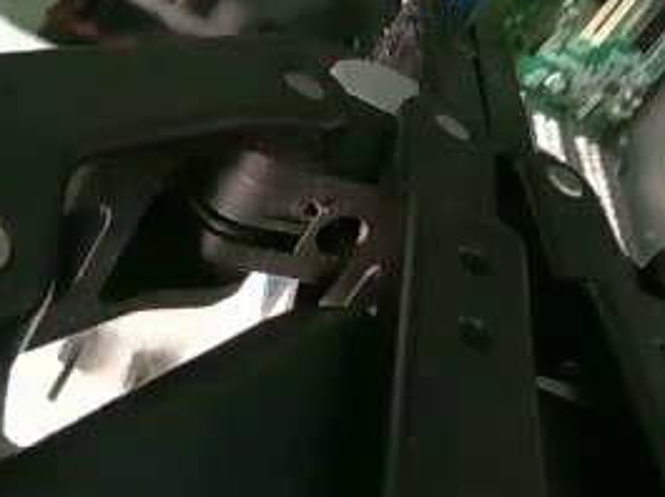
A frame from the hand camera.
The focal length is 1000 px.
**Question:** Depth check: is the surface at [28, 249] in front of the surface at [425, 141] from the camera's point of view?
**Answer:** Yes.

**Question:** Camera-wise, the surface at [435, 43] or the surface at [199, 453], which is closer? Use a full sentence.
**Answer:** Between the surface at [435, 43] and the surface at [199, 453], the one more in the foreground is the surface at [199, 453].

**Question:** Depth estimate for the surface at [450, 99], please. In inches, please. Use a full sentence.
**Answer:** The estimated depth of the surface at [450, 99] from the camera is 5 inches.

**Question:** Compute the norm of the vector from the surface at [327, 315] to the surface at [28, 249]. In inches, please. Use a full sentence.
**Answer:** The 3D distance between the surface at [327, 315] and the surface at [28, 249] comes to 1 inch.

